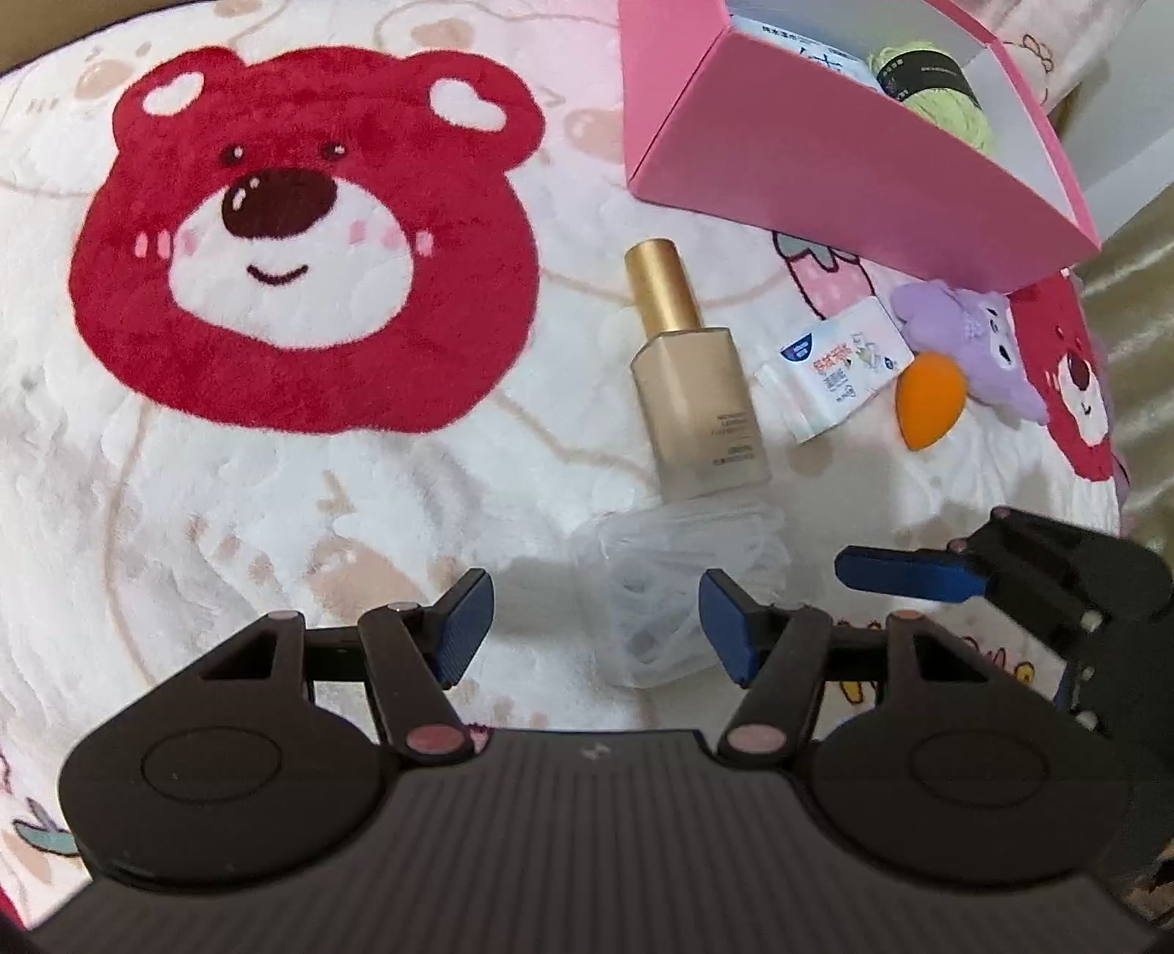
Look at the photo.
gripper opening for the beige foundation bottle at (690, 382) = 1.6 inches
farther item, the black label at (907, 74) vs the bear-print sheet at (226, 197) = the black label
